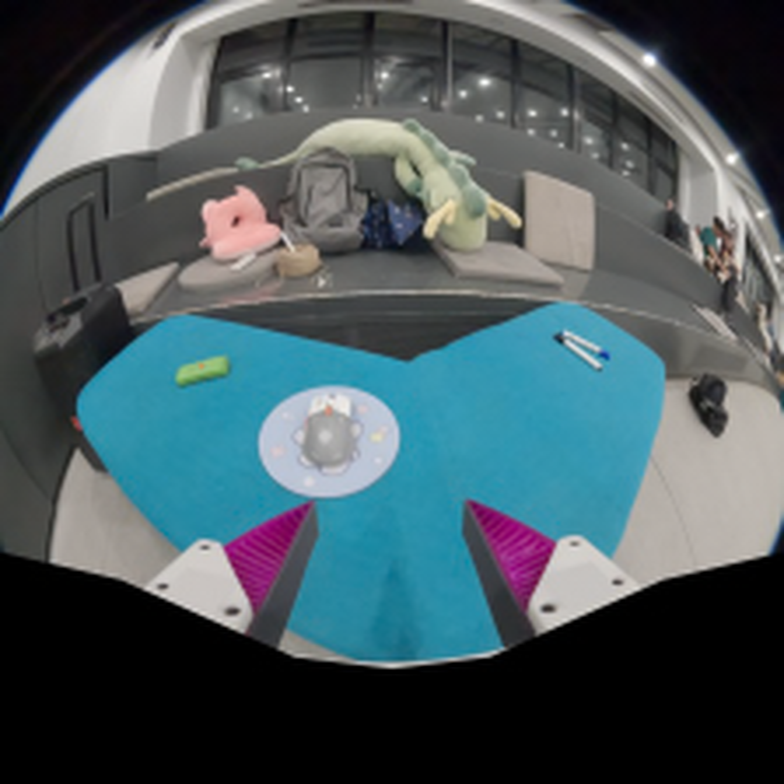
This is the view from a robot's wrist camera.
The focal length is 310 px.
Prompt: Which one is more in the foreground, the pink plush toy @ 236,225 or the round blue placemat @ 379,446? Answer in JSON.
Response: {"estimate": "round blue placemat"}

